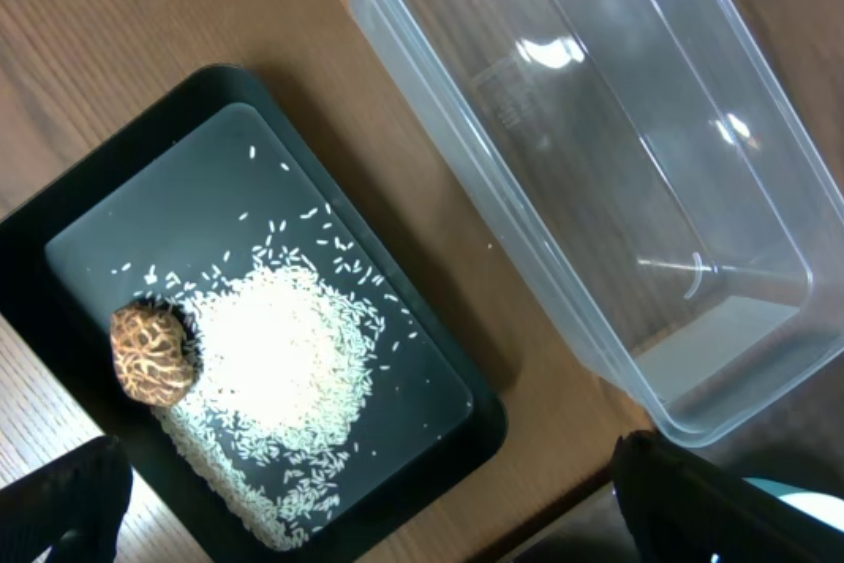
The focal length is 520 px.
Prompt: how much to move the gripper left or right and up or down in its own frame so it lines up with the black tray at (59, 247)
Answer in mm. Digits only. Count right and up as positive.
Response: [-192, -48]

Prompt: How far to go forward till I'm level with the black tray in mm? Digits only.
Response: 218

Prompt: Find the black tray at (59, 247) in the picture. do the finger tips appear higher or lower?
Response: lower

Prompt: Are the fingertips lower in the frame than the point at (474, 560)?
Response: no

